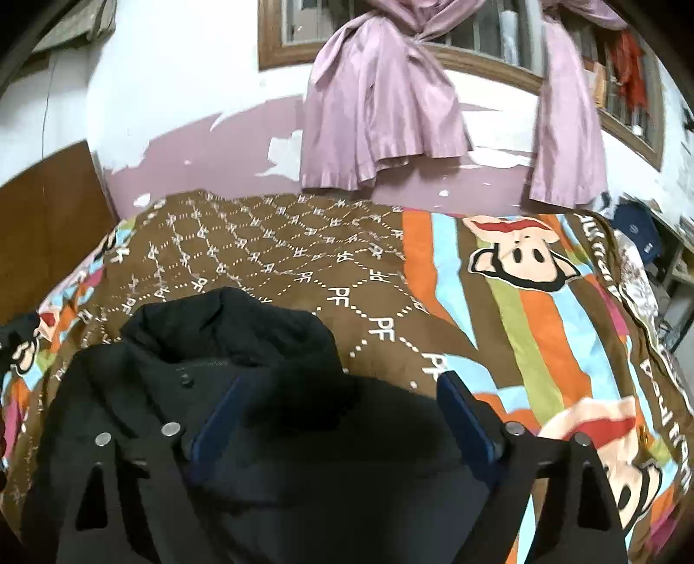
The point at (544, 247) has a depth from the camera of 54.7 cm.
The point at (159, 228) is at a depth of 53.7 cm.
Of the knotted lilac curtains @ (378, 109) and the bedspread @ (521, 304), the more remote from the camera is the knotted lilac curtains.
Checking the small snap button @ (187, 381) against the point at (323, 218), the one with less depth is the small snap button @ (187, 381).
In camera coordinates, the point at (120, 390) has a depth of 21.6 cm.
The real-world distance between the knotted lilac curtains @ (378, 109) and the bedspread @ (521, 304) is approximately 57.9 cm.
